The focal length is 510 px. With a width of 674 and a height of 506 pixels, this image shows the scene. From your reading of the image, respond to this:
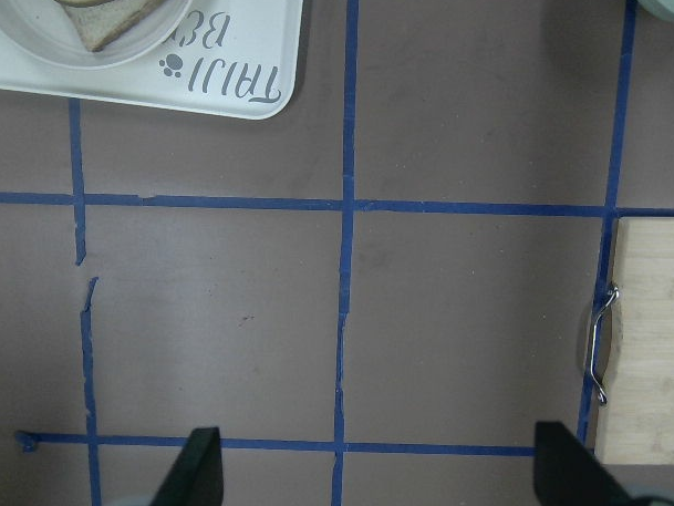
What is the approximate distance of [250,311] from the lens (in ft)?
1.588

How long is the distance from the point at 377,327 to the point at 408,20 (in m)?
0.273

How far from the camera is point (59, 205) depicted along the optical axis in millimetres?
465

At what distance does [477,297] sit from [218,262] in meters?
0.242

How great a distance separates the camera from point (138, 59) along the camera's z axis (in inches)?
17.51

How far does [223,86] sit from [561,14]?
0.969ft

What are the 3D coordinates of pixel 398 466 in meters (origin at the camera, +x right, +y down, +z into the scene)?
(0.062, 0.212, 0.512)

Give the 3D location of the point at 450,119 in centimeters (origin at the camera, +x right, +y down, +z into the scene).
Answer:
(10.0, -11.7, 45.1)

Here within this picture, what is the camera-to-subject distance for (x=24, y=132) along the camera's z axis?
456 mm

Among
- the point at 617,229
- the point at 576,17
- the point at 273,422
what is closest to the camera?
the point at 576,17

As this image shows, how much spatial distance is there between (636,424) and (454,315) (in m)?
0.201

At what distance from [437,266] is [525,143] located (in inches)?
5.23

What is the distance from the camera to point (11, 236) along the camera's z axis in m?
0.470

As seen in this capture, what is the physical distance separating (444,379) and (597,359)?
14.4 centimetres

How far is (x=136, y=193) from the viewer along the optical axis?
0.464 metres

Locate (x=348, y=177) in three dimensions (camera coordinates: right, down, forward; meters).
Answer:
(0.010, -0.068, 0.461)

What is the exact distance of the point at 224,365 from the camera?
0.494 metres

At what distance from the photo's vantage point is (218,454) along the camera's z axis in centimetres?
14.3

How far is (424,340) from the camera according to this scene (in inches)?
19.22

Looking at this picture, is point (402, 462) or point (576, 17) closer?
point (576, 17)

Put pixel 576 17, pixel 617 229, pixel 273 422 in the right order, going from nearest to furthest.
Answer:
pixel 576 17 → pixel 617 229 → pixel 273 422

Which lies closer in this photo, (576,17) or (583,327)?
(576,17)
